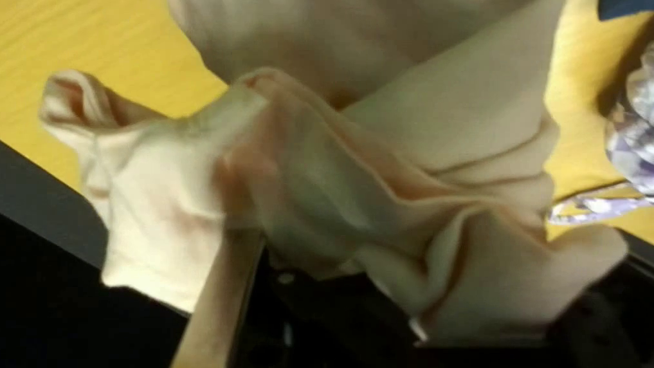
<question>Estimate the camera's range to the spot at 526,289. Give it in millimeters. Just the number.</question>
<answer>90</answer>
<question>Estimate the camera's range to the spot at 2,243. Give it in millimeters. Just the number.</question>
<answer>1854</answer>
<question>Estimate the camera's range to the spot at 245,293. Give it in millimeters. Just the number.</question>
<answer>100</answer>
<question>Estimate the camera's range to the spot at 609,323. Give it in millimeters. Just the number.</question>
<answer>84</answer>
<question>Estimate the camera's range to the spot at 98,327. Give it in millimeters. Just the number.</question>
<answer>2068</answer>
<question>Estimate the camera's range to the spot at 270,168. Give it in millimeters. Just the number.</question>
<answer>121</answer>
